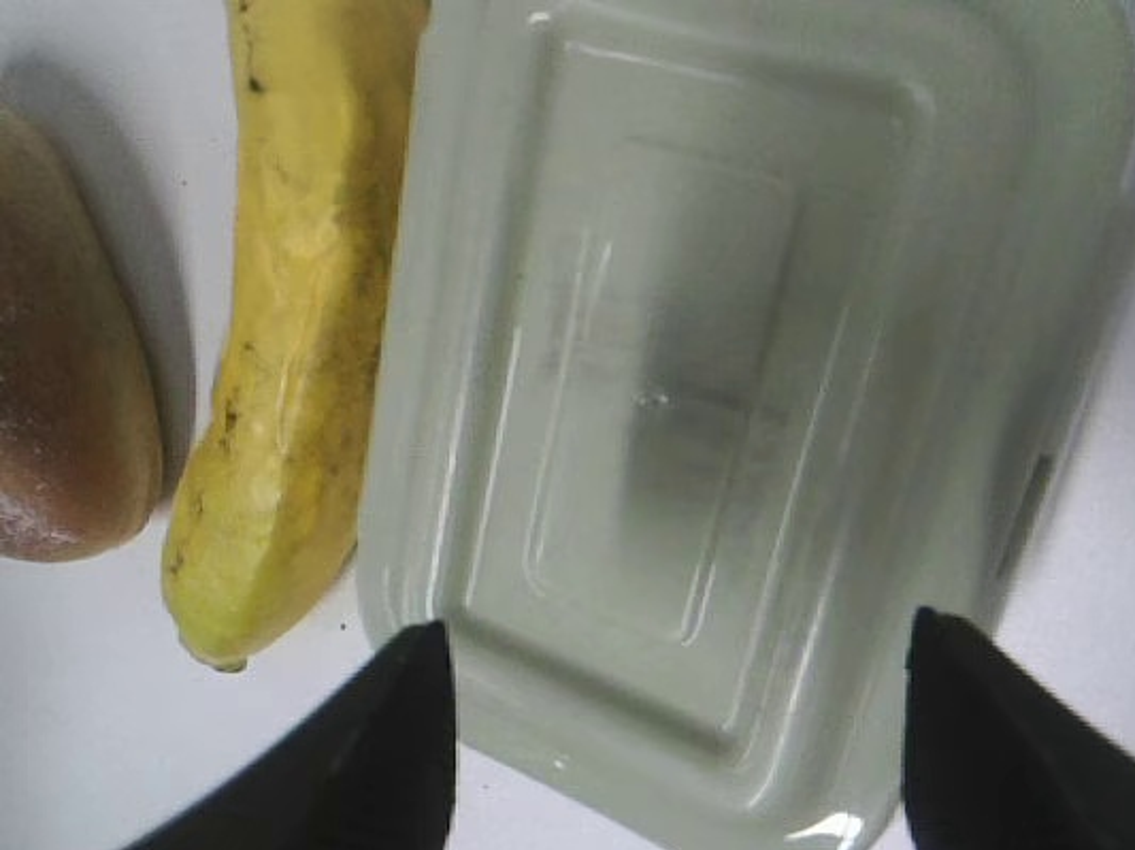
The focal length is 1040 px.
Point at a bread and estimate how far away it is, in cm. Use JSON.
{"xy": [77, 405], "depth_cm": 24.4}
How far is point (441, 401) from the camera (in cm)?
16.4
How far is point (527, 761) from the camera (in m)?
0.17
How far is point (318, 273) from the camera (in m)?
0.20
